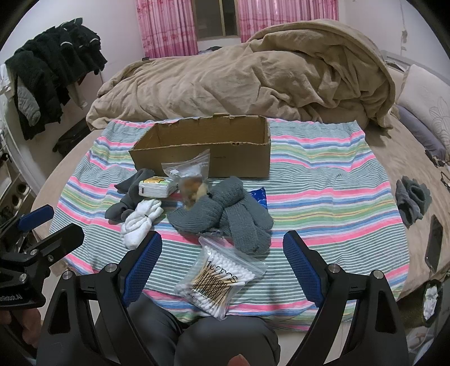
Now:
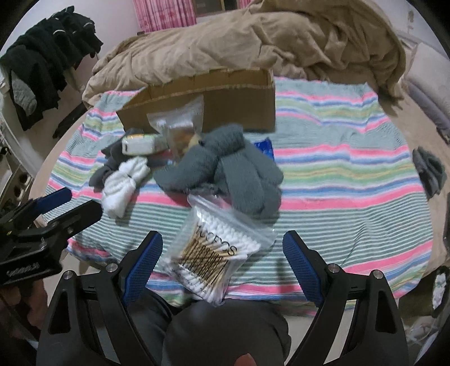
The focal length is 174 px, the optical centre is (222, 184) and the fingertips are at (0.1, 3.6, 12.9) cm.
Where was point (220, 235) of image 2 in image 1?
[225, 268]
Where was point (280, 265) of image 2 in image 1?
[270, 289]
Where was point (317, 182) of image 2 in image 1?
[302, 224]
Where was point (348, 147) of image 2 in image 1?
[332, 189]
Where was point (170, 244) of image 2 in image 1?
[186, 273]
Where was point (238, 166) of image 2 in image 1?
[239, 215]
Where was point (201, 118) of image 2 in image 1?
[207, 167]
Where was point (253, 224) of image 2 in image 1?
[249, 259]
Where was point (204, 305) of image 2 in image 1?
[210, 319]
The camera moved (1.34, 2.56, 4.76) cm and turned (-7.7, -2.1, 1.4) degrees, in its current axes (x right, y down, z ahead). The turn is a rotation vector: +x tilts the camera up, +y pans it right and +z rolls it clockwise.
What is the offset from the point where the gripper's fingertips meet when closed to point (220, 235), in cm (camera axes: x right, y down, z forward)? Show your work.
Match in image 1: (225, 268)
Lens distortion: small
Corrected for the turn = (225, 268) rotated by (7.7, 2.1, -1.4) degrees = (233, 241)
Disparity in x = 233 − 220 = 13 px
Pixels from centre = 233 − 222 = 11 px
Depth = (focal length × move right − pixels from centre × move ahead) / disparity = (174 × 1.34 − 11 × 4.76) / 13 = (233.16 − 52.36) / 13 = 180.8 / 13 = 13.9 cm
Right of the camera = (x − centre x) × depth / focal length = (220 − 222) × 13.9 / 174 = -0.2 cm
Down from the camera = (y − centre y) × depth / focal length = (235 − 184) × 13.9 / 174 = 4.1 cm
From the fingertips = (right, down, depth) − fingertips = (-0.2, 4.1, 13.9) − (0.1, 3.6, 12.9) = (-0.3, 0.5, 1.0) cm
Would the fingertips close on that exact spot? maybe
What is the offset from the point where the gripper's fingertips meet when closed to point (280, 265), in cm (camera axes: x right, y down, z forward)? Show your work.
Match in image 1: (270, 289)
Lens distortion: too large to triangulate
Depth by eye ≈ 14.8 cm
Right of the camera ≈ 5.6 cm
Down from the camera ≈ 7.8 cm
From the fingertips = (right, down, depth) − fingertips = (5.6, 7.8, 14.8) − (0.1, 3.6, 12.9) = (5.5, 4.2, 1.9) cm
Would the fingertips close on that exact spot? no
